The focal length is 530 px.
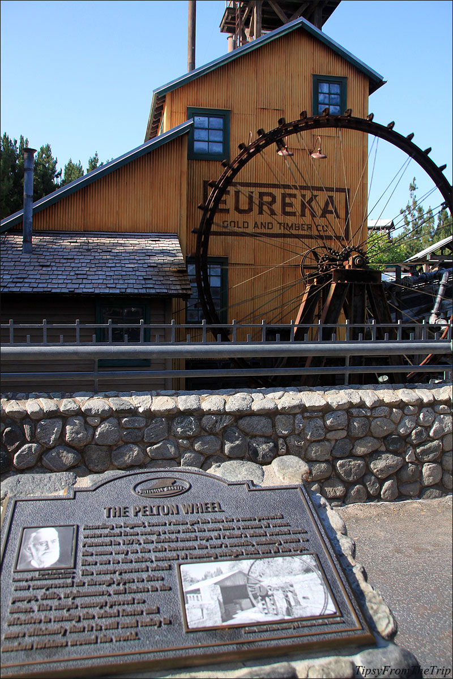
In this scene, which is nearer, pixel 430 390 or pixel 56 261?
pixel 430 390

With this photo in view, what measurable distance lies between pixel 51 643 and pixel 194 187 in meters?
10.6

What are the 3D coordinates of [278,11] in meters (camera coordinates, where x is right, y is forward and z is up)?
(1.36, 13.78, 8.51)

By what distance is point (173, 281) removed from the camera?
932 cm

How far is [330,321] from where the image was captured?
358 inches

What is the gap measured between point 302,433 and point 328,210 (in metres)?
8.97

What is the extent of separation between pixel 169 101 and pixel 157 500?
10.8 metres

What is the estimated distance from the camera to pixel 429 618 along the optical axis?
123 inches

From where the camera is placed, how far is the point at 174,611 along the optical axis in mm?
2244

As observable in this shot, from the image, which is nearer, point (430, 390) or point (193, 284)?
point (430, 390)

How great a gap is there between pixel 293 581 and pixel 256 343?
223 centimetres

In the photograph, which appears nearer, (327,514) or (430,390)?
(327,514)

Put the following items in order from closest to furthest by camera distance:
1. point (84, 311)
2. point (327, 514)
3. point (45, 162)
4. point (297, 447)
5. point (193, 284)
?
point (327, 514) → point (297, 447) → point (84, 311) → point (193, 284) → point (45, 162)

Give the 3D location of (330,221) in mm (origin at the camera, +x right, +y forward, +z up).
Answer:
(2423, 12414, 2754)

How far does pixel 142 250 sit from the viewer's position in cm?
1004

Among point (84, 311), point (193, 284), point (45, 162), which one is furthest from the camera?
point (45, 162)

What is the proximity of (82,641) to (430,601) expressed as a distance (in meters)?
2.22

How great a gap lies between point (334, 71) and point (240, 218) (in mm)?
4167

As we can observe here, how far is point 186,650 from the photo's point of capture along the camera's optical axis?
6.97ft

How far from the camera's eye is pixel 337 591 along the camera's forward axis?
7.95 ft

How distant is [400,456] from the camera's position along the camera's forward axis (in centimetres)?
462

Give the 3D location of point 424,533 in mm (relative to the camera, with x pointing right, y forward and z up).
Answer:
(1534, 4113, -1503)

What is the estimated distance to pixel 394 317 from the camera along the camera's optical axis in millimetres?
14617
